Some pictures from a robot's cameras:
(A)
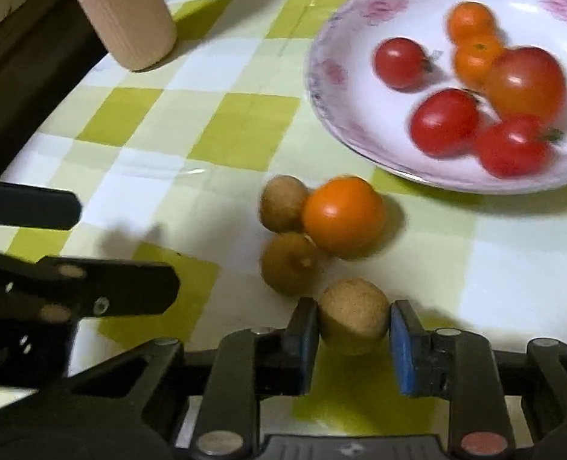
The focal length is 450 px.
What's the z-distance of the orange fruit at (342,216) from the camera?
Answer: About 18.2 cm.
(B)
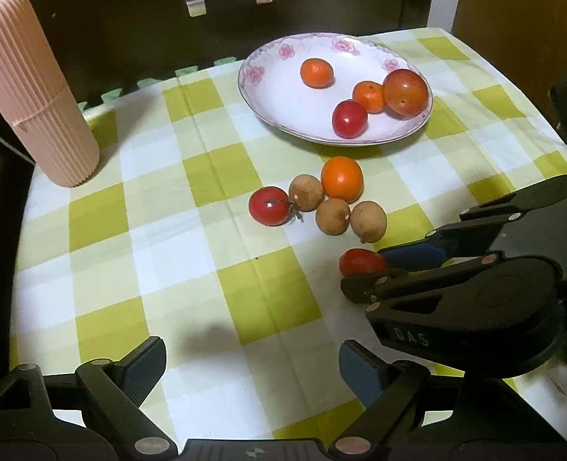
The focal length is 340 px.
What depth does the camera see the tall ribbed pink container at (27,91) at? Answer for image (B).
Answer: 17.4 cm or so.
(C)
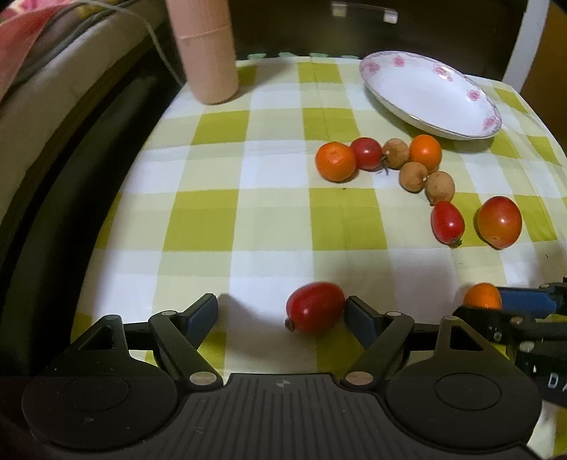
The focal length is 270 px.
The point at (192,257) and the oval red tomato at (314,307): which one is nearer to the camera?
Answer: The oval red tomato at (314,307) is nearer the lens.
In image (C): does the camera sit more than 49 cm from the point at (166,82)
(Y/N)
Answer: N
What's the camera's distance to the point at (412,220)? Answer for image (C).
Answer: Roughly 19.0 cm.
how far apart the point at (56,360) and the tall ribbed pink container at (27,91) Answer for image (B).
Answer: My estimate is 19.3 cm.
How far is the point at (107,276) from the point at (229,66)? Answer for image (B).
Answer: roughly 26.4 cm
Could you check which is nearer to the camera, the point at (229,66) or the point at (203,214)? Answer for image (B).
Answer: That's the point at (203,214).
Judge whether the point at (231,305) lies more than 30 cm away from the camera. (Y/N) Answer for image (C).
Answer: N
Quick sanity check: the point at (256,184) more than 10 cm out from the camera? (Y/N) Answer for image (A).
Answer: Y
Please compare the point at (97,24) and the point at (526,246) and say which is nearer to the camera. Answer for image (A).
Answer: The point at (526,246) is the nearer one.
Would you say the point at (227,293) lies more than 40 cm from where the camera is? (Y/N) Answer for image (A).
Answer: N
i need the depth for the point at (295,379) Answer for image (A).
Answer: It's roughly 9.7 cm from the lens.
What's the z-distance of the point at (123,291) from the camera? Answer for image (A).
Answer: Roughly 12.6 cm.
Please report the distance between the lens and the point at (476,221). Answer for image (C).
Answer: Its depth is about 18.8 cm.
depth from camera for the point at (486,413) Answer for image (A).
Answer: Its depth is about 6.3 cm.
